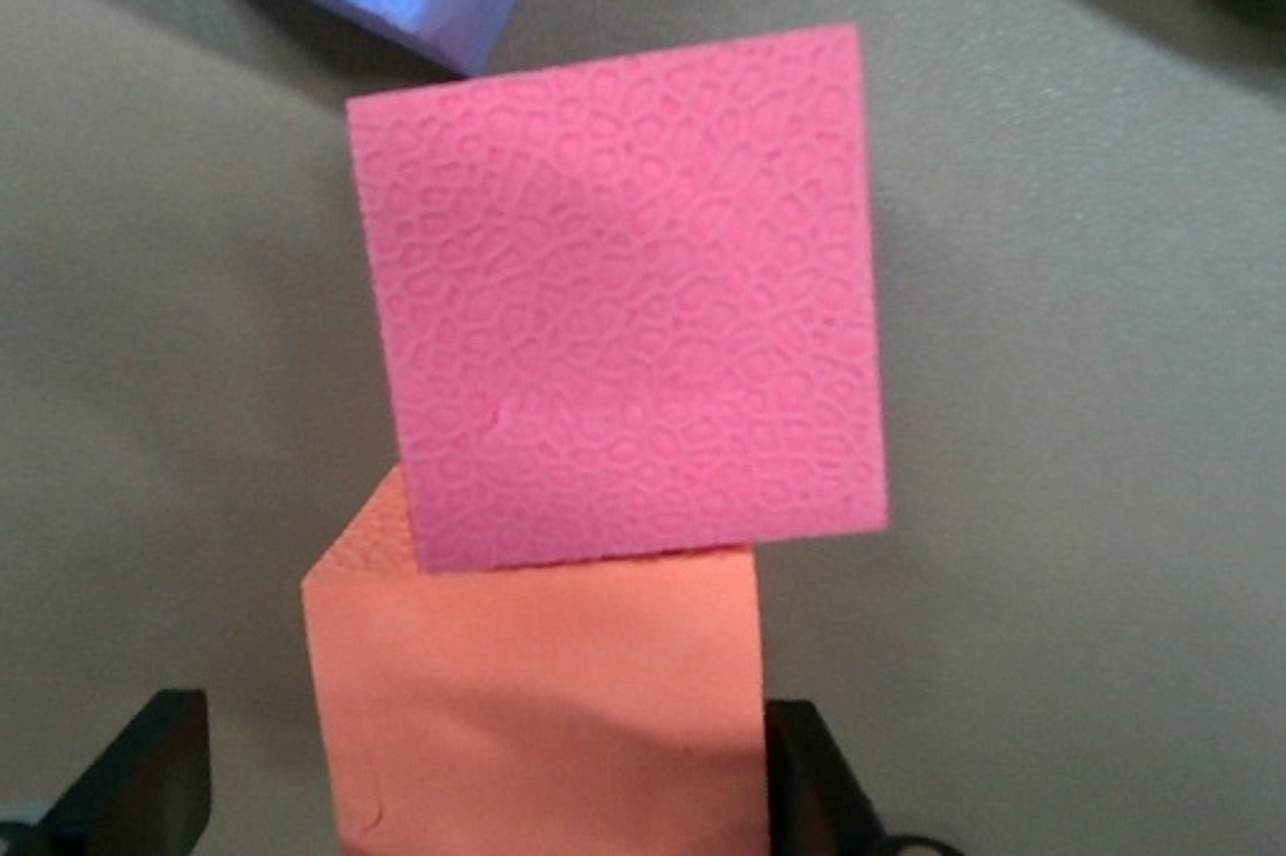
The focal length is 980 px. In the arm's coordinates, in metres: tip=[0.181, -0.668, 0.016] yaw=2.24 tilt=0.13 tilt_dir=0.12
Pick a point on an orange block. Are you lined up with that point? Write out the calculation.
Orange block: at (536, 763)
Going straight down, the gripper lands at: (487, 751)
Offset right in the picture ~ 0.011 m
Offset up in the picture ~ 0.019 m
Picture right, in the arm's axes = (cos(yaw), sin(yaw)) = (cos(2.24), sin(2.24)) = (-0.620, 0.784)
Picture up, in the arm's axes = (-sin(yaw), cos(yaw)) = (-0.784, -0.620)
Move = offset right * picture right + offset up * picture up = 0.011 * (-0.620, 0.784) + 0.019 * (-0.784, -0.620) = (-0.022, -0.003) m
Target = tip + move = (0.181, -0.668) + (-0.022, -0.003) = (0.159, -0.671) m
Length of the move = sqrt((-0.022)**2 + (-0.003)**2) = 0.022 m
Lined up (within 0.02 m)? 0.022 >= 0.02, so no
